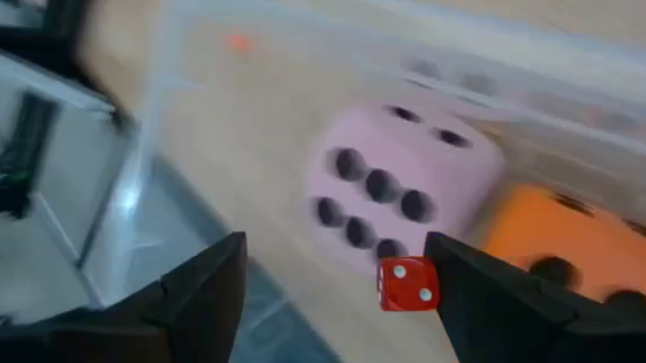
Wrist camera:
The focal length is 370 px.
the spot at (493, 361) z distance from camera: 7.7 centimetres
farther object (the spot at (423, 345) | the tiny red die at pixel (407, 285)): the spot at (423, 345)
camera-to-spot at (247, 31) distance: 32.5 centimetres
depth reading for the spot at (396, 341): 27.4 centimetres
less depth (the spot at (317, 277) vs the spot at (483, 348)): the spot at (483, 348)
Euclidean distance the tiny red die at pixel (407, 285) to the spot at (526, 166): 16.7 centimetres
